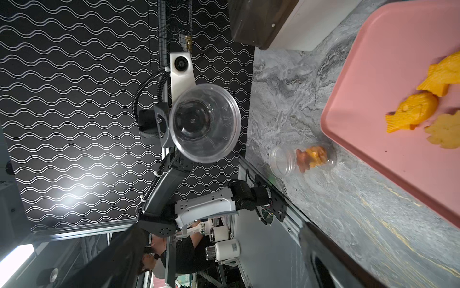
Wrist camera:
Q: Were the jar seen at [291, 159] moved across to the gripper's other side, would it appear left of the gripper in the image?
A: Yes
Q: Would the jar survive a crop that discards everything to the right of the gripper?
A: No
